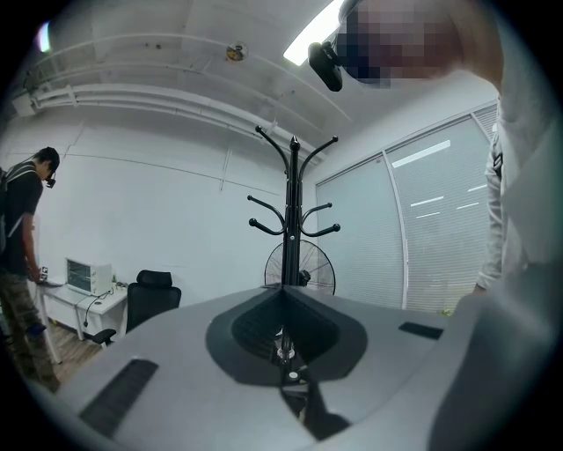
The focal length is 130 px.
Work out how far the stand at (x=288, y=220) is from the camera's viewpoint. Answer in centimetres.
Roughly 38.9cm.
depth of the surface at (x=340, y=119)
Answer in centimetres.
Depth: 172.9cm.
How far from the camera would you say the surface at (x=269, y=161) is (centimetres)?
It's 201.6cm away.
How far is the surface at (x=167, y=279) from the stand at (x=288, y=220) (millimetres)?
Around 1368mm, point to point.
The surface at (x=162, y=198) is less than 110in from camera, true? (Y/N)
Y.
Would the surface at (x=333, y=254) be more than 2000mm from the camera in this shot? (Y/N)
N.
